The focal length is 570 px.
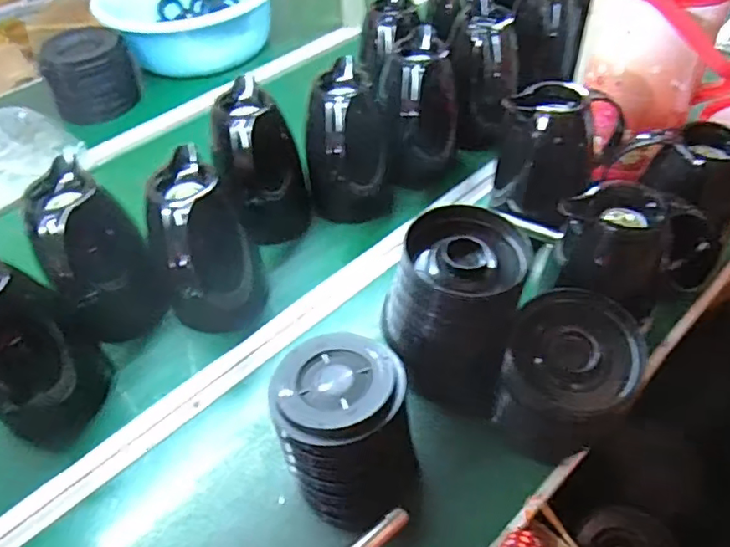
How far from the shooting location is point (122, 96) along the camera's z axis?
1.14 metres

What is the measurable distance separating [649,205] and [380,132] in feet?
1.28

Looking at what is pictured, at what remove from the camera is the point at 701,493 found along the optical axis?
722 mm

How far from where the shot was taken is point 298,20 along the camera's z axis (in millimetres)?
1263

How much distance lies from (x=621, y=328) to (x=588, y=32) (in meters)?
0.55

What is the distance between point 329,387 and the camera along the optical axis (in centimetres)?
51.9

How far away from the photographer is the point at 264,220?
2.564 feet

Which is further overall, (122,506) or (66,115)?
(66,115)

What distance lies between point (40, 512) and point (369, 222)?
55.1 centimetres

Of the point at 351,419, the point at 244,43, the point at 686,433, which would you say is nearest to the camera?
the point at 351,419

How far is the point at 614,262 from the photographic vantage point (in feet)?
1.90

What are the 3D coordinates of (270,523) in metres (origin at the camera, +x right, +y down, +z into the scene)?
(-0.094, 0.251, 0.572)

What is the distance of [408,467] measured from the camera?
0.60 meters

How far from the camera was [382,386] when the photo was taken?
0.50 m

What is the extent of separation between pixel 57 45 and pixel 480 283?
0.92 m

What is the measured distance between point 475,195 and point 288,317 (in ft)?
1.16

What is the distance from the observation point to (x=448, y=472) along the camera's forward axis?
0.63m

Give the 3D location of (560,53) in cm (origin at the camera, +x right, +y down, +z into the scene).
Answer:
(33.5, -37.8, 97.8)

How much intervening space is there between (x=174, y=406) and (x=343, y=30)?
3.163ft

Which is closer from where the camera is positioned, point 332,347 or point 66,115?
point 332,347

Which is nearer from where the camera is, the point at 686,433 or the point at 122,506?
the point at 122,506

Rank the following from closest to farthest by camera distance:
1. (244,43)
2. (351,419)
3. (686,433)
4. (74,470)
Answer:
1. (351,419)
2. (74,470)
3. (686,433)
4. (244,43)

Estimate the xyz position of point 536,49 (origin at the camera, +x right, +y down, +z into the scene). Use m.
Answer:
(0.294, -0.384, 0.979)
